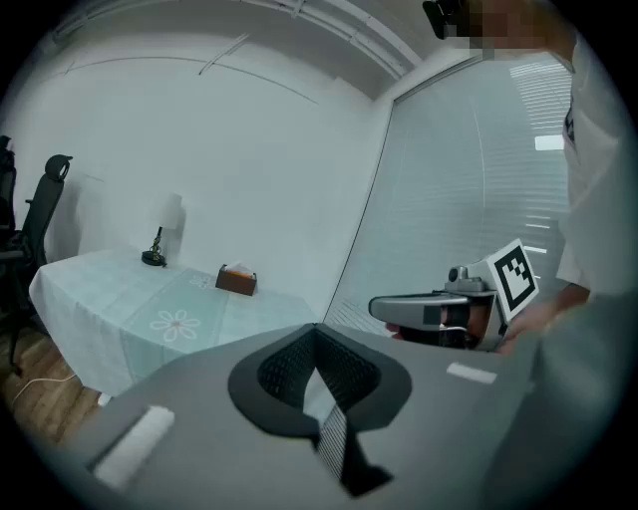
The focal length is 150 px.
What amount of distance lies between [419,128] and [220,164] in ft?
3.704

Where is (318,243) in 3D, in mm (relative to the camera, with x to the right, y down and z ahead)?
(-6, -71, 1035)

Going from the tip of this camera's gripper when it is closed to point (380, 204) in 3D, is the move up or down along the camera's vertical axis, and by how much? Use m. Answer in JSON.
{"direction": "up", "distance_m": 0.301}

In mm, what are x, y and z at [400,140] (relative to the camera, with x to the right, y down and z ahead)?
(466, -652, 684)

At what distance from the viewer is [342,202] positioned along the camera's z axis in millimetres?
1024

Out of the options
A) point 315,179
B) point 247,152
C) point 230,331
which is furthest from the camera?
point 315,179

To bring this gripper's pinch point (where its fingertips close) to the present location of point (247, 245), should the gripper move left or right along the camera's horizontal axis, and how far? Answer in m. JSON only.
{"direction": "left", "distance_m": 0.437}

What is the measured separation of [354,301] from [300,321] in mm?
286

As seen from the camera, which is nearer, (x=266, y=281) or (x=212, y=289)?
(x=212, y=289)

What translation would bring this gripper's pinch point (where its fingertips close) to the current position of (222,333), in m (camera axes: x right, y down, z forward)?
(-0.325, 0.209, 0.302)

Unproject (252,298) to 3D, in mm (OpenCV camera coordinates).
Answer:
(-356, 239, 749)

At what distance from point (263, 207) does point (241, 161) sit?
31.1 centimetres

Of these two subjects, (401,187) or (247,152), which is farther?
(247,152)

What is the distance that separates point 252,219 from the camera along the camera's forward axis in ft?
2.754

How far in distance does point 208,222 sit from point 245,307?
0.526 metres

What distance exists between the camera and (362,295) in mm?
644

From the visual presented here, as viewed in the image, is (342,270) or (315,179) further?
(315,179)

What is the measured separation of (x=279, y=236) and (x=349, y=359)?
35.70 inches

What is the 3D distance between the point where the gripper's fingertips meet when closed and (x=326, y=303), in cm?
75.9

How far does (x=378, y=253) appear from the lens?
642 mm

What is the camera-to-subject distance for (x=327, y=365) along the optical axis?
87 mm

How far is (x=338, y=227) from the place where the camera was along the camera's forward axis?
1024mm

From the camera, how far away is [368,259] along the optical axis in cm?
67.9

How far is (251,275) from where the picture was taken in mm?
806

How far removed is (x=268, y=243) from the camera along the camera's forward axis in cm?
90.2

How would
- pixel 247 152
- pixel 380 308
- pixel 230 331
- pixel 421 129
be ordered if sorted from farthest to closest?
pixel 247 152, pixel 421 129, pixel 230 331, pixel 380 308

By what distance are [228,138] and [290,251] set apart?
0.810 meters
